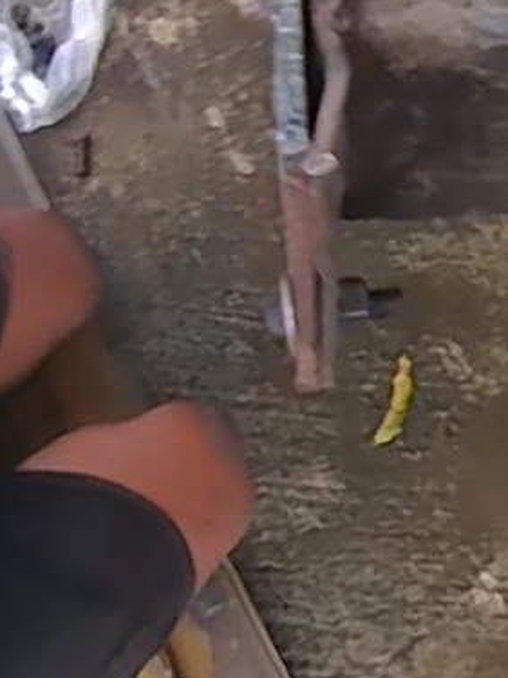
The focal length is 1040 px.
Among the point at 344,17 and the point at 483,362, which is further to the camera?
the point at 483,362

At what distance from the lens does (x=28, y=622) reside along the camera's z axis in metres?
0.605

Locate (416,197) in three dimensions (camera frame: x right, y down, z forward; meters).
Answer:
(0.049, -0.042, 0.309)

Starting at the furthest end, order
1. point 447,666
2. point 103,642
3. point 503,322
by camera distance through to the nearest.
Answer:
point 503,322
point 447,666
point 103,642

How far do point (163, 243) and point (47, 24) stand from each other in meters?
0.256

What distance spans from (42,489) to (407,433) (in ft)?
1.231

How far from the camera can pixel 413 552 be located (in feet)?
2.914

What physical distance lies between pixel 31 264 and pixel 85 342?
0.485 feet

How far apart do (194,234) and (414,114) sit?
67.1 centimetres

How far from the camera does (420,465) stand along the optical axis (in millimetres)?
912

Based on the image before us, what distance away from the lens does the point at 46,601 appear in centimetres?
61.2

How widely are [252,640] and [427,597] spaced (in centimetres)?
14.9

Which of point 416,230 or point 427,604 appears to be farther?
point 416,230

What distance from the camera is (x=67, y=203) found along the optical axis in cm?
93.3

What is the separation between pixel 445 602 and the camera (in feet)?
2.886

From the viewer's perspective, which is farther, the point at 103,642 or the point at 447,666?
the point at 447,666

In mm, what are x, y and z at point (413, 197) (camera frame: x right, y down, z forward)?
(48, -42, 309)

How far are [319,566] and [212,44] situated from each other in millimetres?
494

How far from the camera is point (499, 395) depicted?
94.1cm

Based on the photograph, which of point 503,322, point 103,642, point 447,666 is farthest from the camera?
point 503,322

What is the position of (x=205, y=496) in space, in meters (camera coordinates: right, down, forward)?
(-0.032, 0.101, 0.699)

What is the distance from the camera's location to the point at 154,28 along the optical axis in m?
0.995

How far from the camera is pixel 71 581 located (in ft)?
2.031
